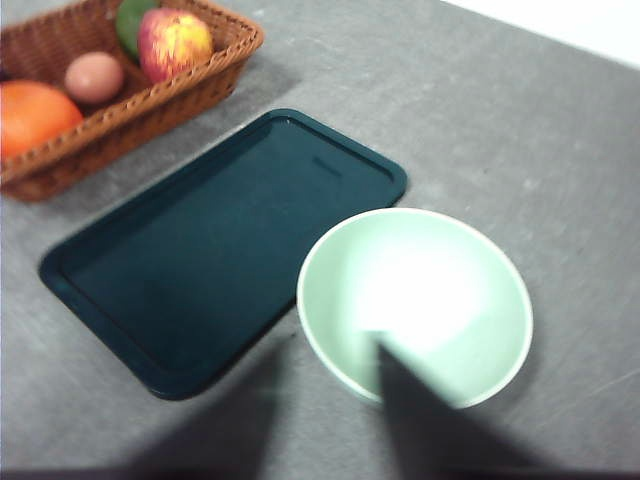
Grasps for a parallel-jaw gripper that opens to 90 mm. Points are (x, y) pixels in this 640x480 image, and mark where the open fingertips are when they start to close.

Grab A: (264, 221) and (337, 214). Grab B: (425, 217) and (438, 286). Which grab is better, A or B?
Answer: B

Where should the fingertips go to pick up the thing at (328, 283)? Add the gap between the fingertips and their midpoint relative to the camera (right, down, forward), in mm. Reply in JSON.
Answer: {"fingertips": [[267, 318], [352, 312]], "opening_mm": 54, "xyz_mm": [-12, 49, 287]}

